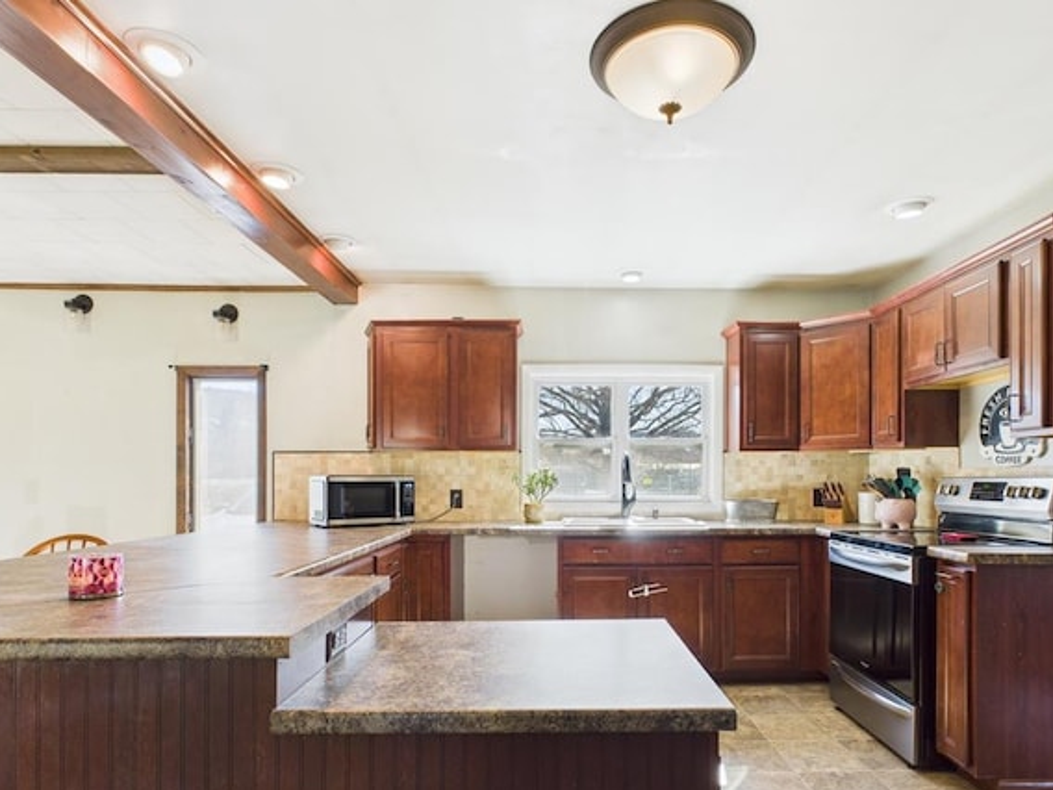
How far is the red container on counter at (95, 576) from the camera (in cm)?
149.1
